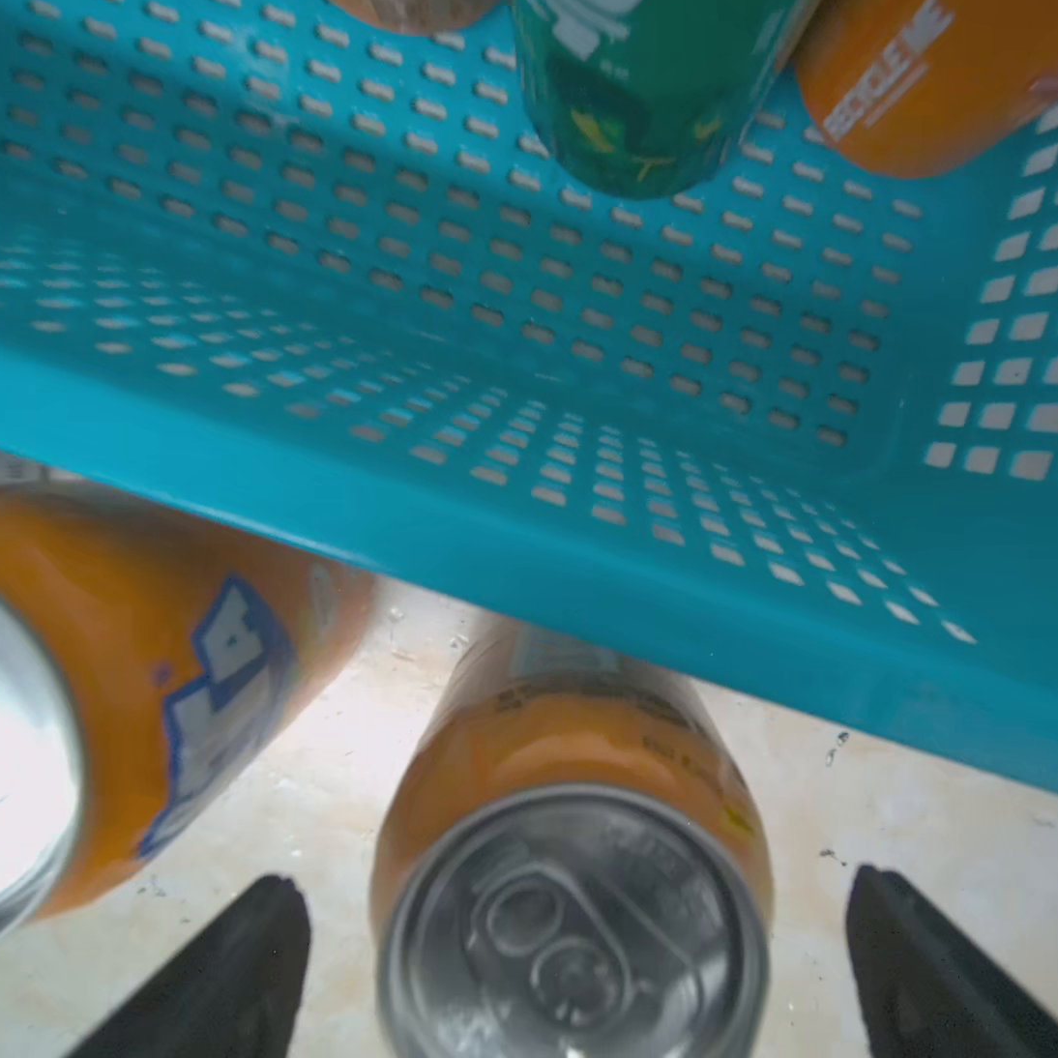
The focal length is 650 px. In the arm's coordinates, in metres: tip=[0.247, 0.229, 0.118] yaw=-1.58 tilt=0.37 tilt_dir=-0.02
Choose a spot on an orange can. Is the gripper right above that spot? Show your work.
Orange can: pixel (570, 898)
Going straight down, the gripper lands at: (585, 882)
Offset right in the picture: about -0.002 m
Offset up in the picture: about 0.002 m
Picture right, in the arm's axes = (cos(yaw), sin(yaw)) = (cos(-1.58), sin(-1.58)) = (-0.009, -1.000)
Picture up, in the arm's axes = (-sin(yaw), cos(yaw)) = (1.000, -0.009)
Move = offset right * picture right + offset up * picture up = -0.002 * (-0.009, -1.000) + 0.002 * (1.000, -0.009) = (0.002, 0.002) m
New position = tip + move = (0.247, 0.229) + (0.002, 0.002) = (0.249, 0.231) m
Distance to move = sqrt(0.002^2 + 0.002^2) = 0.003 m
Lined up (within 0.02 m)? 0.003 < 0.02, so yes
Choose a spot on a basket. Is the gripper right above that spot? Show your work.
Basket: pixel (1021, 455)
Going straight down, the gripper lands at: (585, 882)
Offset right in the picture: about 0.103 m
Offset up in the picture: about 0.058 m
Picture right, in the arm's axes = (cos(yaw), sin(yaw)) = (cos(-1.58), sin(-1.58)) = (-0.009, -1.000)
Picture up, in the arm's axes = (-sin(yaw), cos(yaw)) = (1.000, -0.009)
Move = offset right * picture right + offset up * picture up = 0.103 * (-0.009, -1.000) + 0.058 * (1.000, -0.009) = (0.057, -0.104) m
New position = tip + move = (0.247, 0.229) + (0.057, -0.104) = (0.304, 0.125) m
Distance to move = sqrt(0.057^2 + (-0.104)^2) = 0.119 m
Lined up (within 0.02 m)? 0.119 >= 0.02, so no
